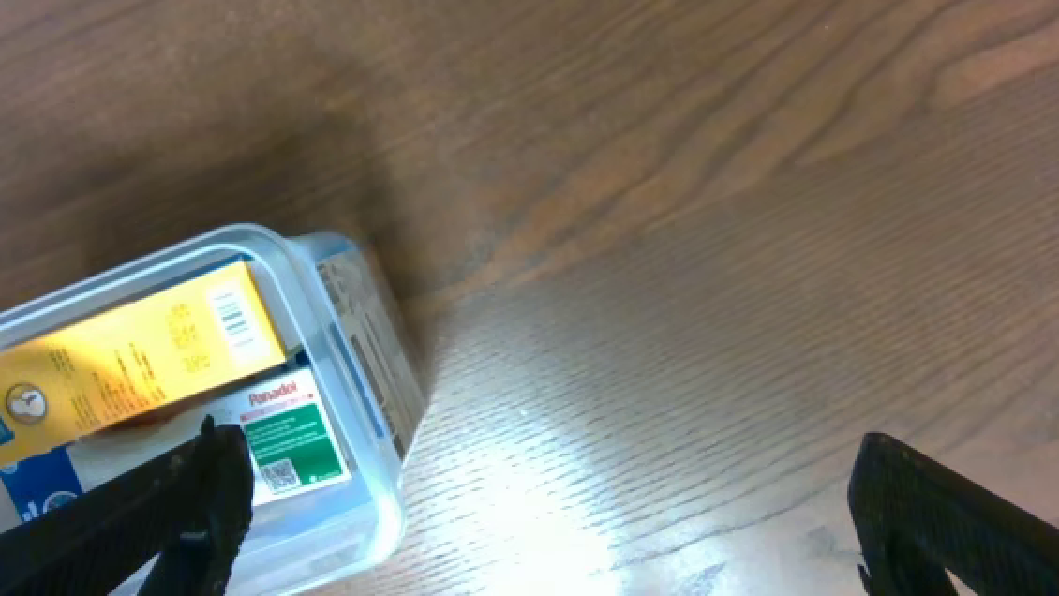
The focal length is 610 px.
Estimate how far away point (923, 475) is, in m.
0.079
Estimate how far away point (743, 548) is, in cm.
31.9
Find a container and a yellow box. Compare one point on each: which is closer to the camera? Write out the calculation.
Container: at (323, 533), depth ≈ 25.7 cm
Yellow box: at (186, 340), depth ≈ 21.8 cm
Depths: 21.8 < 25.7
Closer: yellow box
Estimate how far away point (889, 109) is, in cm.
28.9
